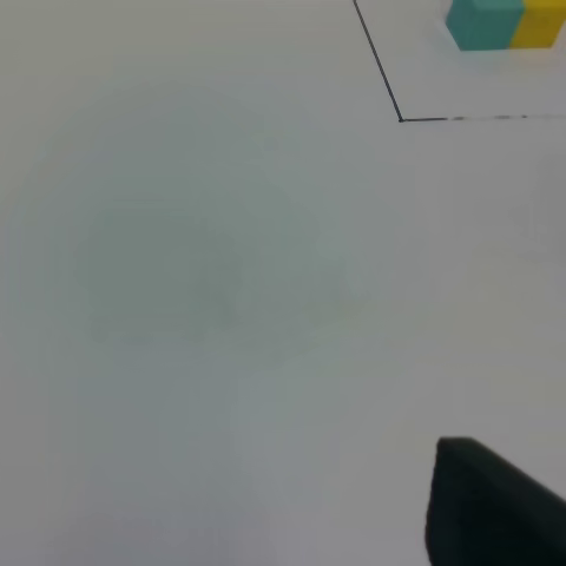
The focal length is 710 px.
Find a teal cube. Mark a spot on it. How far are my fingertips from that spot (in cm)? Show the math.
Where the fingertips would meet: pixel (214, 461), depth ≈ 12.4 cm
Teal cube: pixel (480, 24), depth ≈ 56.2 cm
Ahead = object depth − fingertip depth = 56.2 − 12.4 = 43.8 cm
Right of the fingertips ≈ 21.9 cm
Down from the fingertips ≈ -23.5 cm
Straight-line distance = √(ahead² + right² + down²) = √(43.8² + 21.9² + (-23.5)²) = 54.3 cm
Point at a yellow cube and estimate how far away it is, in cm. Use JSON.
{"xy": [540, 22], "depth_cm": 56.3}
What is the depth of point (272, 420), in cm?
38.1
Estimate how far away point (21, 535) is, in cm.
33.9
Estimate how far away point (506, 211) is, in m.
0.48
